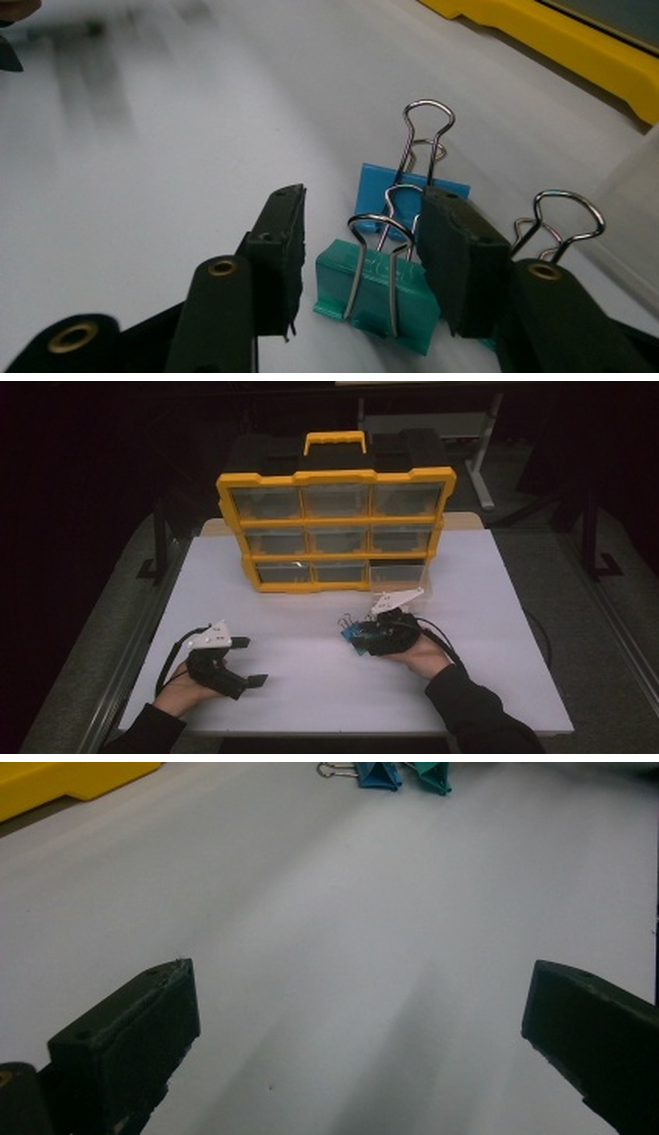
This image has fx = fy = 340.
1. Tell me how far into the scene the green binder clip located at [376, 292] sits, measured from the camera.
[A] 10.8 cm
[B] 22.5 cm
A
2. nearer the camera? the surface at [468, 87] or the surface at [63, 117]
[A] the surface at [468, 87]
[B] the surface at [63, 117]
A
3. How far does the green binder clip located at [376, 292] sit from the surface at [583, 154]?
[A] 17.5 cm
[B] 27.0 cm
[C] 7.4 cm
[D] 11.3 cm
D
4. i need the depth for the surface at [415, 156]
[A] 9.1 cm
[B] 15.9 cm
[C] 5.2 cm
B
